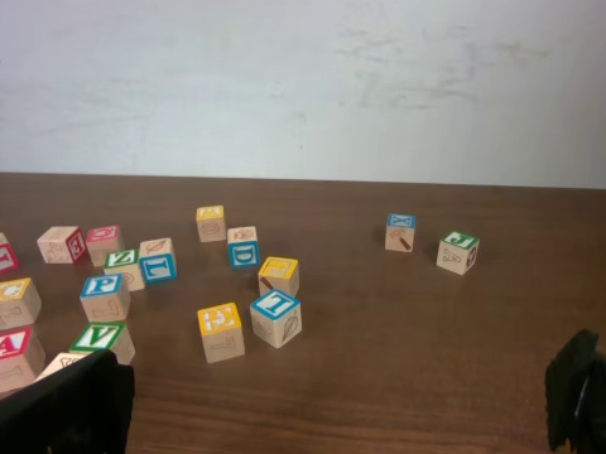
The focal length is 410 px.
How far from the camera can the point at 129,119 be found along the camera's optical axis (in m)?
0.631

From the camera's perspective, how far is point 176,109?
614 millimetres

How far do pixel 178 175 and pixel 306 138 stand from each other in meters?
0.219

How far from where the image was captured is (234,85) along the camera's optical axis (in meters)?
0.585

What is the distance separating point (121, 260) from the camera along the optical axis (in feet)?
1.325

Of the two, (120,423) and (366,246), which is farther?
(366,246)

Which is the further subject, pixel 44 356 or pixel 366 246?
pixel 366 246

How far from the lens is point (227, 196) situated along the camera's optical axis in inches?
23.64

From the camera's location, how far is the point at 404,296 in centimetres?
39.0

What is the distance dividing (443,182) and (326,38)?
0.882ft

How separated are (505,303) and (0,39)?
0.742 metres

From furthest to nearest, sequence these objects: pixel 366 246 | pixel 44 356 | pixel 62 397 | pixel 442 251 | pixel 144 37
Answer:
pixel 144 37 → pixel 366 246 → pixel 442 251 → pixel 44 356 → pixel 62 397

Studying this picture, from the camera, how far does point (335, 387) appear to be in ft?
0.992

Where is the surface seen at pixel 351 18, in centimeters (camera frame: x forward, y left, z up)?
(52.2, -6.3, 26.9)

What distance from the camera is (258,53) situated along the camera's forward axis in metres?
0.560

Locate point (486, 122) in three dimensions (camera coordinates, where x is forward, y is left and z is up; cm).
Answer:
(56.1, -25.8, 14.6)

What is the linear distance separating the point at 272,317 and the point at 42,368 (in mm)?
184

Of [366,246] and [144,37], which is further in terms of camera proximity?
[144,37]

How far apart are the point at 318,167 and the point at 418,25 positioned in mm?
236

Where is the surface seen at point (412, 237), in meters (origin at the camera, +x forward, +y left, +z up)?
(0.446, -0.121, -0.012)

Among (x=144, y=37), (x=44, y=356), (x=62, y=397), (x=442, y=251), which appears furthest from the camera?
(x=144, y=37)

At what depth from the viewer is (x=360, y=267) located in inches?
17.10

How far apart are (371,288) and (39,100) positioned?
581 mm
